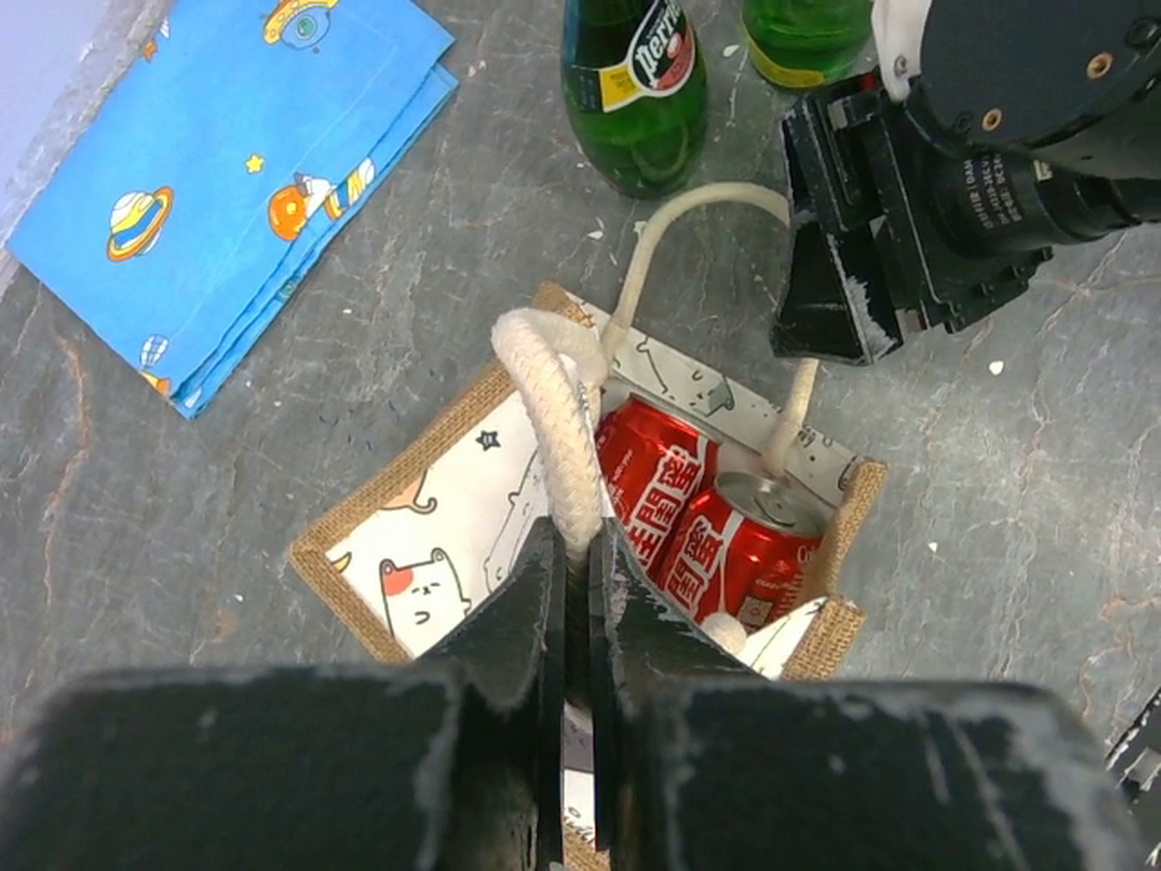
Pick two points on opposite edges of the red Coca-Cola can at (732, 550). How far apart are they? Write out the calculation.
Physical size ≈ 5.9 cm
Opposite edges: (678, 527), (800, 579)
Size in the image = √((800 − 678)² + (579 − 527)²) = 133 px
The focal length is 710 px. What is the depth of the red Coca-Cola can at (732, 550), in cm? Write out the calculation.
Distance from the camera = focal length × physical size ÷ size in the image = 710 × 5.9 ÷ 133 = 31.5 cm
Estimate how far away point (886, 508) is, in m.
0.370
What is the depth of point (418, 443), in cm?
40.6
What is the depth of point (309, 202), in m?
0.425
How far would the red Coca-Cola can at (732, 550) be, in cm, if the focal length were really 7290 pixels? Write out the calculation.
Distance from the camera = focal length × physical size ÷ size in the image = 7290 × 5.9 ÷ 133 = 323.4 cm
